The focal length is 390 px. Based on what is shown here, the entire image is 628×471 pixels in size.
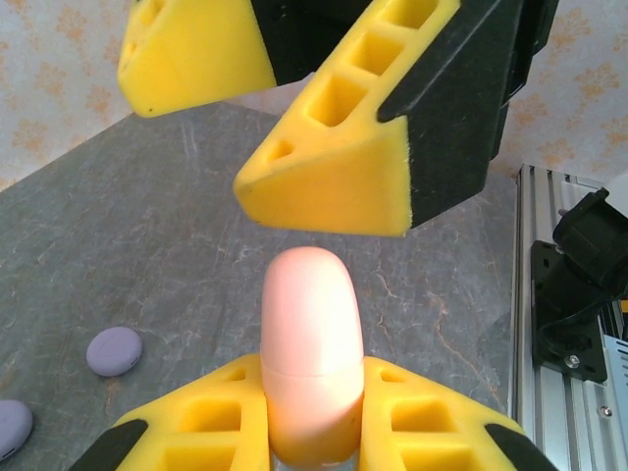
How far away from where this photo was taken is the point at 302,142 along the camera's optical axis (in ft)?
0.25

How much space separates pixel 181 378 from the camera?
1.224ft

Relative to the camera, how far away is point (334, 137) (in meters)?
0.07

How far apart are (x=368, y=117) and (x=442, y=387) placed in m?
0.05

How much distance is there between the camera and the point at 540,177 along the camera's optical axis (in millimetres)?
665

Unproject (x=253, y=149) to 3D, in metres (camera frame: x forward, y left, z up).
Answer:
(0.670, 0.096, 0.151)

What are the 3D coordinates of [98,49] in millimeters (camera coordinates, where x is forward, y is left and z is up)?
(659, 363, 322)

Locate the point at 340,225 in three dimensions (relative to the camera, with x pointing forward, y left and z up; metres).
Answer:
(0.089, -0.007, 0.003)

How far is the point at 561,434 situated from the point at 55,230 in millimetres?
621

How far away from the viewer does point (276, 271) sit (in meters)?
0.08

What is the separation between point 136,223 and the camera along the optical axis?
522mm

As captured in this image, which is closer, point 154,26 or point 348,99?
point 348,99

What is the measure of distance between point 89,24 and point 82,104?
130mm

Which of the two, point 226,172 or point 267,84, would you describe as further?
point 226,172

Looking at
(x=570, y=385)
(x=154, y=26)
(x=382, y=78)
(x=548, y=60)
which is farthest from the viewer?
(x=548, y=60)

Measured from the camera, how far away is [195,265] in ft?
1.56

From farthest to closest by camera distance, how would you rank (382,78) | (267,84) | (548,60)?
(548,60) > (267,84) > (382,78)

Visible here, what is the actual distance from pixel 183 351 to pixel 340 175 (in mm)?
369

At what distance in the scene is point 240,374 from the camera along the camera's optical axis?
0.08 meters

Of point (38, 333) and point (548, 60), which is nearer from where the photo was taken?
point (38, 333)

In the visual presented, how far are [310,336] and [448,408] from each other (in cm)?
2.6

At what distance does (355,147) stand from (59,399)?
15.92 inches

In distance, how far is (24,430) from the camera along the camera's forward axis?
1.046 feet
